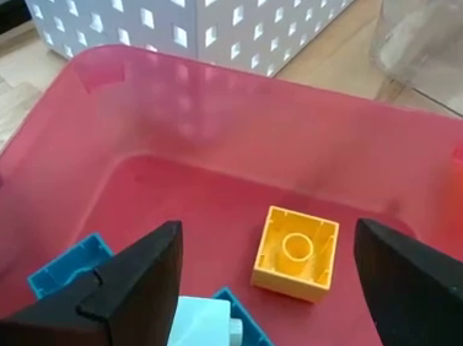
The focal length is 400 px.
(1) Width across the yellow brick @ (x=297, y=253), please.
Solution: around 0.032 m
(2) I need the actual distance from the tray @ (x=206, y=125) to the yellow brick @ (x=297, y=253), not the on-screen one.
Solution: around 0.076 m
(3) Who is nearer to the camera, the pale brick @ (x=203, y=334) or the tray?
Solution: the pale brick
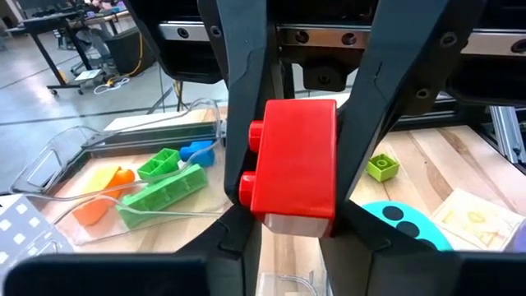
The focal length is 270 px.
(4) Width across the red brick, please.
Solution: around 0.020 m
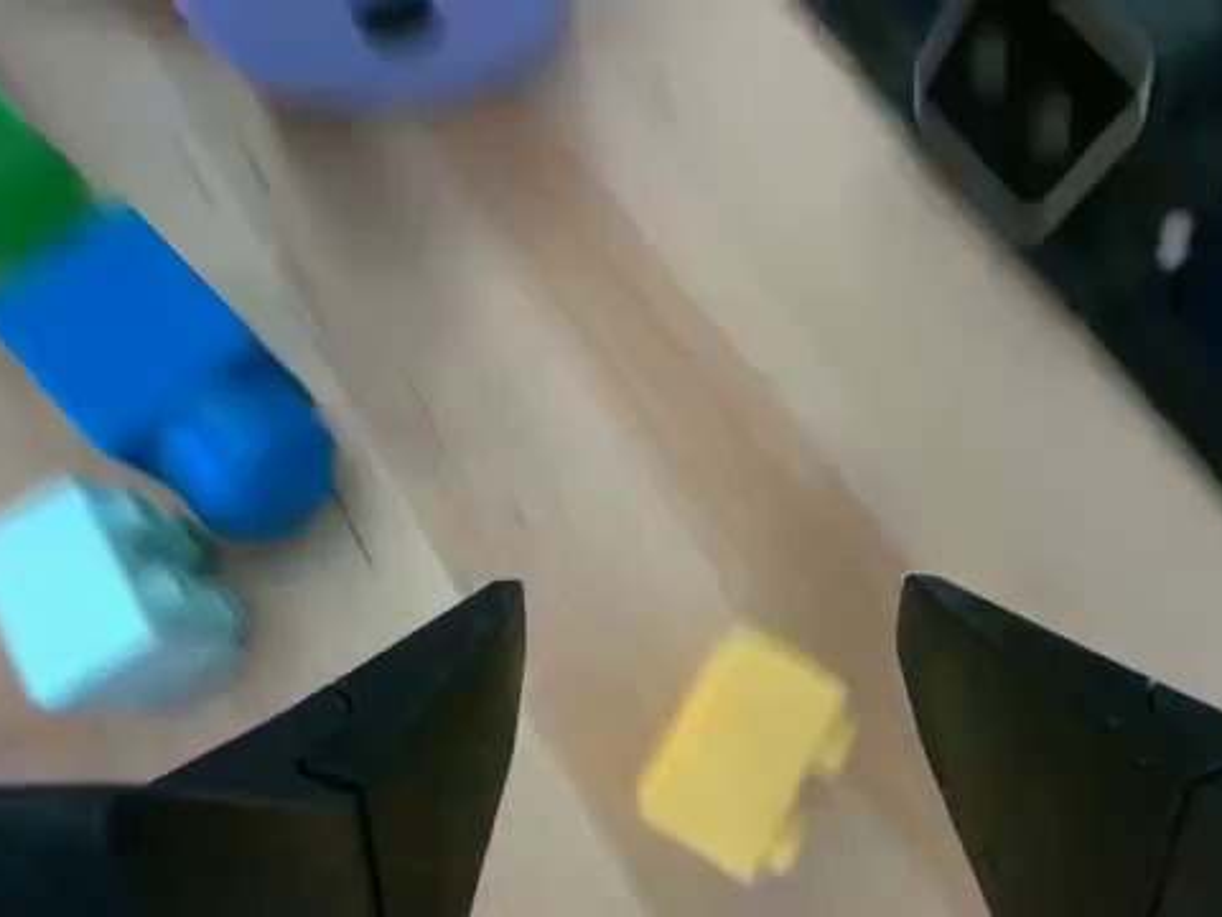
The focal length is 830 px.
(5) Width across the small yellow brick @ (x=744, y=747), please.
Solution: around 0.021 m
